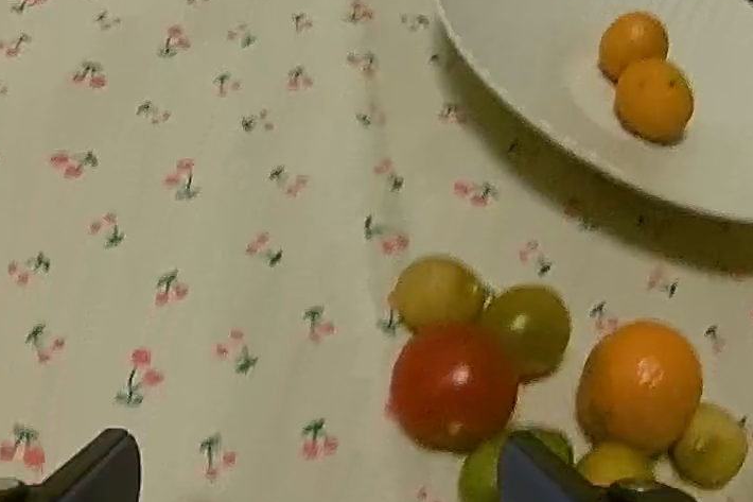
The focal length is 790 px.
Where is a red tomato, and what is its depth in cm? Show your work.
Pixel: (456, 381)
Opposite edges: (390, 387), (518, 387)
Span in the image = 518 − 390 = 128 px
Real span ≈ 3.7 cm
Distance = focal length × real span / span in the image = 790 × 3.7 / 128 = 22.8 cm
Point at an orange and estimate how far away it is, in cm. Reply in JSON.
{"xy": [638, 391], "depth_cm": 21.8}
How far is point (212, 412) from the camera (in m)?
0.226
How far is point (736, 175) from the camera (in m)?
0.313
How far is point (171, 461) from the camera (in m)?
0.215
